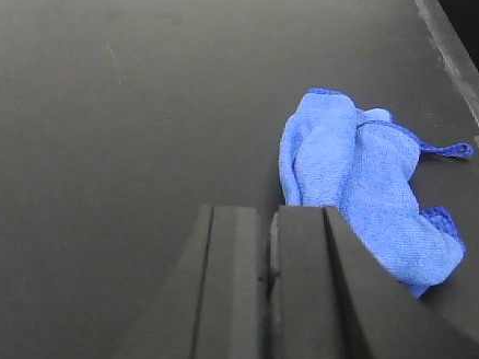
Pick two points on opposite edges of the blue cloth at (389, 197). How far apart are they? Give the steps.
Actual span ≈ 10.3 cm
Edge pixels: (280, 152), (456, 226)
Span in the image = √((456 - 280)² + (226 - 152)²) = 191 px
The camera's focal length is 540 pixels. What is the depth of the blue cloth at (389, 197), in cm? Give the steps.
Distance = focal length × actual span / span in the image = 540 × 10.3 / 191 = 29.1 cm
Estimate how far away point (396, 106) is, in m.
0.398
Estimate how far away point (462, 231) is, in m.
0.306
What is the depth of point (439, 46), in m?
0.469
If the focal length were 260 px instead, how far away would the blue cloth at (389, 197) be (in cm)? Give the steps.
Distance = focal length × actual span / span in the image = 260 × 10.3 / 191 = 14.0 cm
